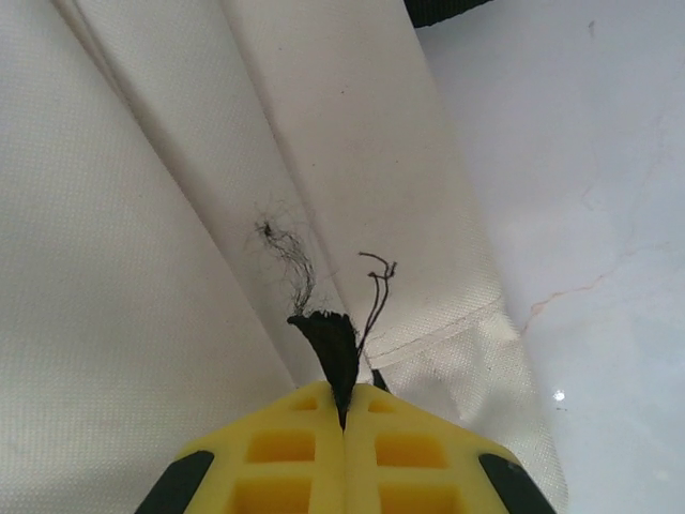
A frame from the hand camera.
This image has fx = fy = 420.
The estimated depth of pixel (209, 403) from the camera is 10.9 cm.
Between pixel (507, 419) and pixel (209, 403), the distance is 10.7 cm.
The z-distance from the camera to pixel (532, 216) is 15.4 cm.
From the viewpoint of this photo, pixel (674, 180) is 15.2 cm away.
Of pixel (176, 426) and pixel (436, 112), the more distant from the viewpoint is pixel (436, 112).
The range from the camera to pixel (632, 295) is 15.7 cm.
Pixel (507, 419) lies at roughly 15.3 cm from the camera.
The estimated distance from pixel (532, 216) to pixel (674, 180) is 5.3 cm.
